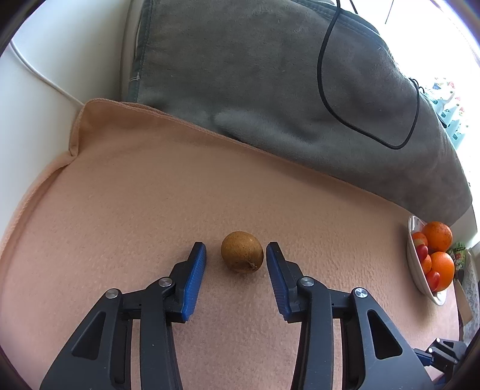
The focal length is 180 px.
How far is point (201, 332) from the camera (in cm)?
8.7
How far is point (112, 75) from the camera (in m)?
0.143
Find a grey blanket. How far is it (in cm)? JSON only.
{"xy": [232, 68], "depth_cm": 15.2}
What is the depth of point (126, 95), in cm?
15.6
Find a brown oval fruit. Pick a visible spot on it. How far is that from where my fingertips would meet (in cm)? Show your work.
Where the fingertips would meet: pixel (236, 247), depth ≈ 13.1 cm
Brown oval fruit: pixel (242, 252), depth ≈ 10.8 cm
Ahead = object depth - fingertip depth = 10.8 - 13.1 = -2.3 cm
Right of the fingertips ≈ 0.4 cm
Down from the fingertips ≈ -0.3 cm
Straight-line distance = sqrt(ahead^2 + right^2 + down^2) = sqrt((-2.3)^2 + 0.4^2 + (-0.3)^2) = 2.4 cm
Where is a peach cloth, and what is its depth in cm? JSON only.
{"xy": [144, 184], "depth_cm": 14.1}
